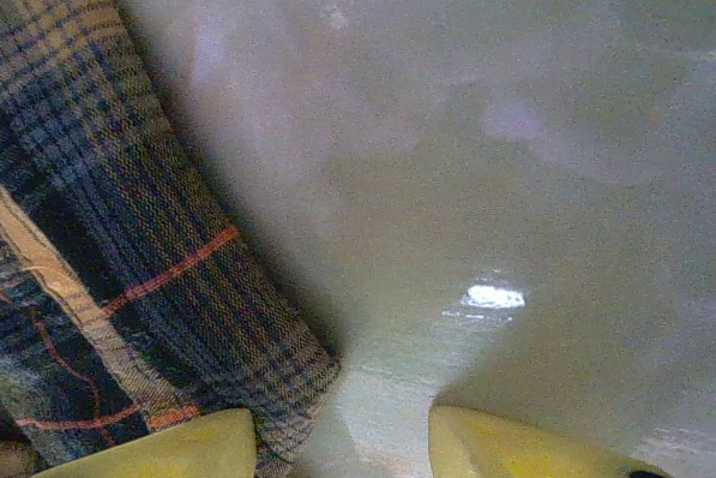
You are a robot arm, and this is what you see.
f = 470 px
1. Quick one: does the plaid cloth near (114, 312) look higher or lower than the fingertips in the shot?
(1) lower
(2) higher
(2) higher
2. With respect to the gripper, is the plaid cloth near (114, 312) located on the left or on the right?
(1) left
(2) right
(1) left
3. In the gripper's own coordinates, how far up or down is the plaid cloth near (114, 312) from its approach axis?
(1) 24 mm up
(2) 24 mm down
(1) 24 mm up
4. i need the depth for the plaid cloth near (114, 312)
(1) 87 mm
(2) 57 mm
(1) 87 mm
